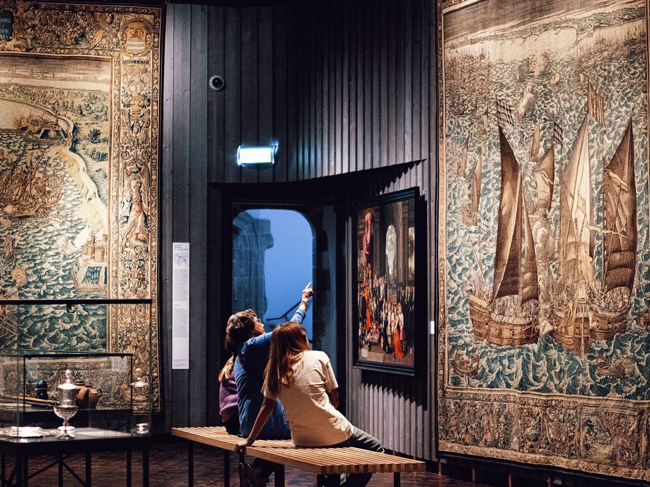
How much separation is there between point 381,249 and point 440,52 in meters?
2.12

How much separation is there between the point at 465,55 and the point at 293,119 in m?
3.17

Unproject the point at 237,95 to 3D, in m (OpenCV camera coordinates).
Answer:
(-0.99, -1.68, 12.34)

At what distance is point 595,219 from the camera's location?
26.6 feet

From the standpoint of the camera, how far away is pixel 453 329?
9.50 m

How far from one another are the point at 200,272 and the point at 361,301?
210cm

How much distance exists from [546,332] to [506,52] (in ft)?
7.84

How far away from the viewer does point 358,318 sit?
11.3 m

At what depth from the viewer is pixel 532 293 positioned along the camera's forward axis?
8707 mm

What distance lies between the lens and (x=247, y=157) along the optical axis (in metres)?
12.2

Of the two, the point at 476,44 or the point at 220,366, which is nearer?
the point at 476,44

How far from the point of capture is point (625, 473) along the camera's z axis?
7758 millimetres

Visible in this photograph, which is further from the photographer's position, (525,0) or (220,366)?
(220,366)

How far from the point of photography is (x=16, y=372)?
6.54 metres

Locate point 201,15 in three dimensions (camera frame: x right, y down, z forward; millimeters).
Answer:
(-1411, -2619, 12438)

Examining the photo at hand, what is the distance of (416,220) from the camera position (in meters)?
9.99

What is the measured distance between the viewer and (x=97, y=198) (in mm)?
12264

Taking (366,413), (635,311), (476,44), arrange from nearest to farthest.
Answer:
(635,311), (476,44), (366,413)

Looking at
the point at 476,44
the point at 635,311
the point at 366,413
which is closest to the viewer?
the point at 635,311

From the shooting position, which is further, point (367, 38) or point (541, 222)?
point (367, 38)

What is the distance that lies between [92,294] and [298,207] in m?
2.51

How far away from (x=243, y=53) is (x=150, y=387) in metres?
5.99

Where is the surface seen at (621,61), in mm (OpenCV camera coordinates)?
(2209, -1360, 7952)
